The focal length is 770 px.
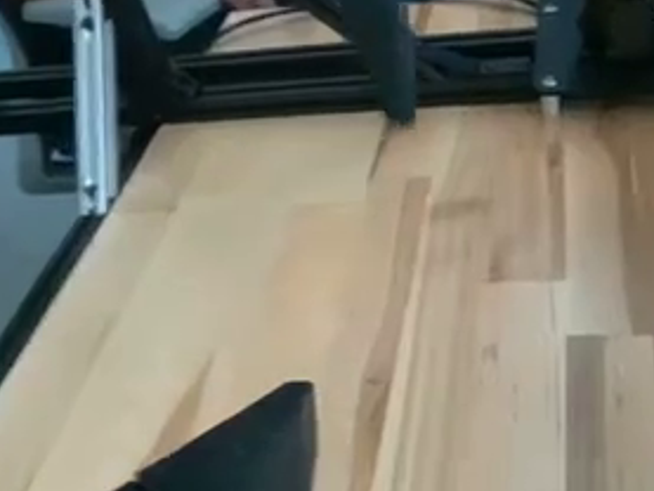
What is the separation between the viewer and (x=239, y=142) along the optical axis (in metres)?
0.60

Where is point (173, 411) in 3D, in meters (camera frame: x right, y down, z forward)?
(-0.079, 0.088, 0.414)

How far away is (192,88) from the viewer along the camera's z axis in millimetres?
635

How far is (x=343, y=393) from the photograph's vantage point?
1.295 feet

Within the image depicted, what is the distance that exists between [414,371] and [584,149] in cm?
20.6

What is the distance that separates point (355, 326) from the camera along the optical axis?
1.405 feet

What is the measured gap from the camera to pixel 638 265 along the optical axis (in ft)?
1.34

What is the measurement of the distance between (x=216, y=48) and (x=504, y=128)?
302 mm

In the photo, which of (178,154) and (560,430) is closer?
(560,430)

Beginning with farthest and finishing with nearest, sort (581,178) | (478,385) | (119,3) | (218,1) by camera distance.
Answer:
(218,1) > (119,3) > (581,178) > (478,385)

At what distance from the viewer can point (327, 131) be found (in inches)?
22.89

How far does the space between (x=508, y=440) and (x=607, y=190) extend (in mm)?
191

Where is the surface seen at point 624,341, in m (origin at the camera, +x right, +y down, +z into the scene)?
(0.152, 0.049, 0.373)

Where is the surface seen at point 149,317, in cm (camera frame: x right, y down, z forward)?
(-10.3, 4.4, 47.5)

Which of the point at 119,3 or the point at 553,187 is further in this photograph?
the point at 119,3

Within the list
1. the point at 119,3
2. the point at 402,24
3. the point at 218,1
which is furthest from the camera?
the point at 218,1

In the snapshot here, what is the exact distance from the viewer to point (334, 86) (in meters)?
0.60

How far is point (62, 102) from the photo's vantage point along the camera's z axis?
675 mm

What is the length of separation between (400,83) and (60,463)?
1.127 feet

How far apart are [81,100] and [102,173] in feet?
0.18

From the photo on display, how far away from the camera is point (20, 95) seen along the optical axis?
707mm

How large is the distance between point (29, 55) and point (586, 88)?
0.82 meters
